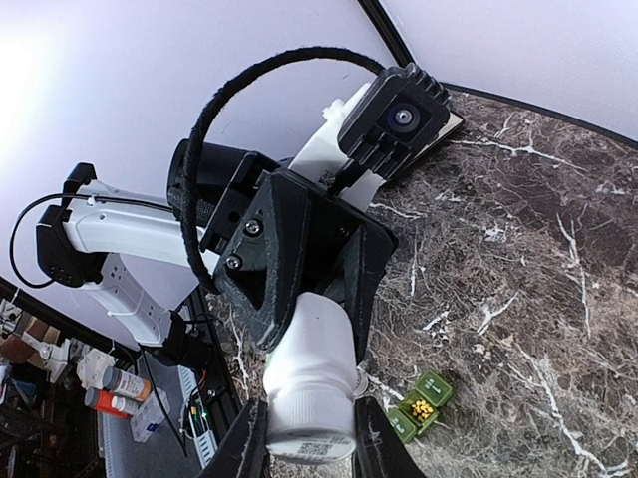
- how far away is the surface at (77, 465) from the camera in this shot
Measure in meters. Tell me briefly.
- The z-distance from the camera to the surface at (77, 465) is 2.222m.
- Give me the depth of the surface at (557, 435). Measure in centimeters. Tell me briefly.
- The distance between the lens and the surface at (557, 435) is 24.2cm.
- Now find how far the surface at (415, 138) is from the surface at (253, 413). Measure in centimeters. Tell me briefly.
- Taking depth into account, the surface at (253, 413) and the surface at (415, 138) are 13.1cm apart.
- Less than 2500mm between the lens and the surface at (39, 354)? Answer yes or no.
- Yes.
